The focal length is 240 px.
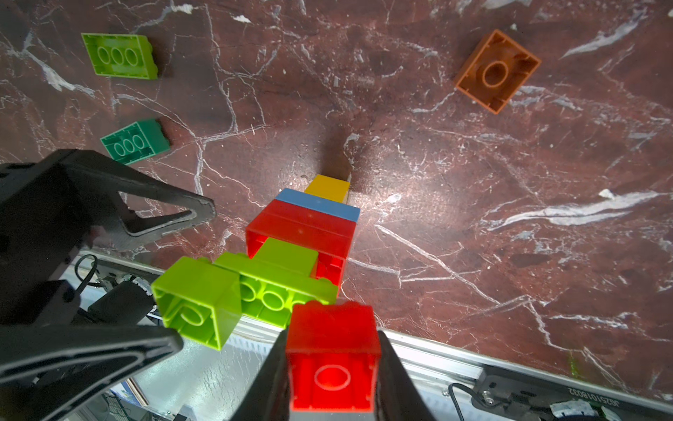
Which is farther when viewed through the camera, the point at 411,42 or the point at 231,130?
the point at 231,130

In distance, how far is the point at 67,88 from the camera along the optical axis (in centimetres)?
26.3

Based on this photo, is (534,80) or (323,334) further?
(534,80)

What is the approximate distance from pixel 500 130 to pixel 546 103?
29 mm

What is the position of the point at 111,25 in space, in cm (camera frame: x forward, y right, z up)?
(21.6, -20.1, 15.5)

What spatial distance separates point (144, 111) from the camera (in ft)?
0.818

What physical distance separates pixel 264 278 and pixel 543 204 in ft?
0.710

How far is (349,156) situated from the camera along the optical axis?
212 millimetres

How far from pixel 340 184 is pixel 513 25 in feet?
0.496

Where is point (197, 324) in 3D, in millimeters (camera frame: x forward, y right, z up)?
(112, -63, -52)

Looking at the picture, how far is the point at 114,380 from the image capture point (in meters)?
0.100

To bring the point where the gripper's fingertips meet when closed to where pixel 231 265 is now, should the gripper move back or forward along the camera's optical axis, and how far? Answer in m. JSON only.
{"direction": "forward", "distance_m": 0.025}

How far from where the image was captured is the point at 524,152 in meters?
0.175

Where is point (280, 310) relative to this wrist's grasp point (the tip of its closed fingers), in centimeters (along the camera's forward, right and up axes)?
(3.1, -2.8, -0.1)

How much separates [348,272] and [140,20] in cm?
29.8

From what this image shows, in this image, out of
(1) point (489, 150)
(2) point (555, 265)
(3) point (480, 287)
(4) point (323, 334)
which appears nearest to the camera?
(4) point (323, 334)

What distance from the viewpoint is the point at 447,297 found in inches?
9.88

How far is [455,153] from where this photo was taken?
188 mm

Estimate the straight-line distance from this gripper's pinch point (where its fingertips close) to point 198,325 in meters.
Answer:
0.070

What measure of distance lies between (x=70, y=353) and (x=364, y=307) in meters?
0.105

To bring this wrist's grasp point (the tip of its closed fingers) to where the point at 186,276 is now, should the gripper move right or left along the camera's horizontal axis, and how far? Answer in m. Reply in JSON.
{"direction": "left", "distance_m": 0.069}

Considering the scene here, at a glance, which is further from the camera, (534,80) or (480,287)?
(480,287)

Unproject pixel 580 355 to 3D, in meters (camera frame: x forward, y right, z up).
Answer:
(0.240, 0.254, -0.141)

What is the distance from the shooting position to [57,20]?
22.9 centimetres

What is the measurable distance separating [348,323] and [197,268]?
0.079 metres

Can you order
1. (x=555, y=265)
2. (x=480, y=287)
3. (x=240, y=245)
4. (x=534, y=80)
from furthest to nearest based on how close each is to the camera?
(x=240, y=245) → (x=480, y=287) → (x=555, y=265) → (x=534, y=80)

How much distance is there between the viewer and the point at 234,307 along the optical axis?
0.392 ft
